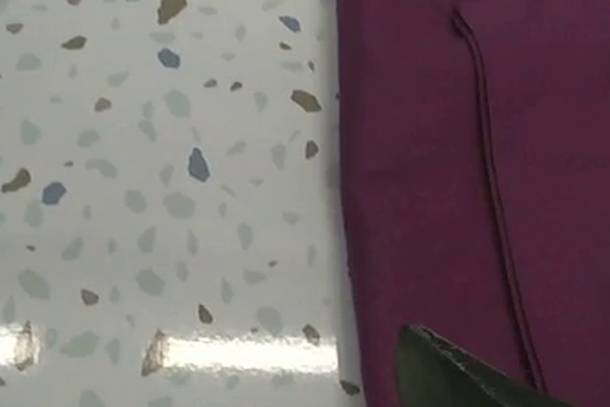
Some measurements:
Input: does the cloth near (532, 216) fall within 200 mm of gripper tips
Output: No.
